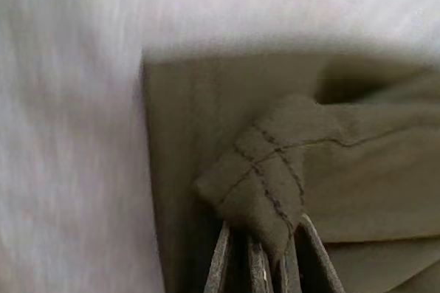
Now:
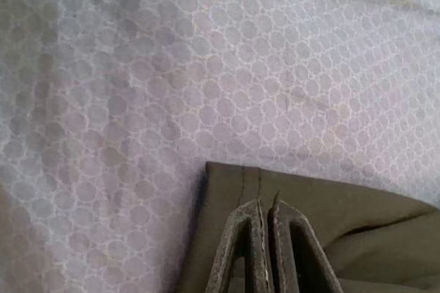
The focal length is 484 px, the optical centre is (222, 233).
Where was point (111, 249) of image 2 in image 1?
[54, 204]
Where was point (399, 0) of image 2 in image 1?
out of view
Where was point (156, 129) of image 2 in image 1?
[73, 52]
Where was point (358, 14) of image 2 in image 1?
out of view
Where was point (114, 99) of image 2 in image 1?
[16, 29]
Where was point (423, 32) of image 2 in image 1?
out of view
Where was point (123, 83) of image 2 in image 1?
[21, 8]
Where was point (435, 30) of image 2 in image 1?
out of view
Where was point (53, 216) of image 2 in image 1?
out of view
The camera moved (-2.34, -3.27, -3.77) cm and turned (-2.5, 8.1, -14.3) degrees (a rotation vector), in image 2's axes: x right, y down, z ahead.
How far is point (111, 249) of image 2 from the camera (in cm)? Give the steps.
Same point in image 1: (54, 204)
Lens distortion: small
Without the rotation = (54, 204) rotated by (2.5, -8.1, 14.3) degrees = (-11, 128)
Parallax in x = -11 − 111 = -122 px
Pixels from centre = -11 − 222 = -233 px
Depth = (focal length × move right − pixels from centre × move ahead) / parallax = (484 × (-2.34) − (-233) × (-3.77)) / (-122) = (-1132.56 − 878.41) / (-122) = -2010.97 / (-122) = 16.5 cm
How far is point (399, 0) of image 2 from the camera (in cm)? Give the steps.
Same point in image 1: out of view, so can't triangulate
Depth by eye ≈ 22.9 cm
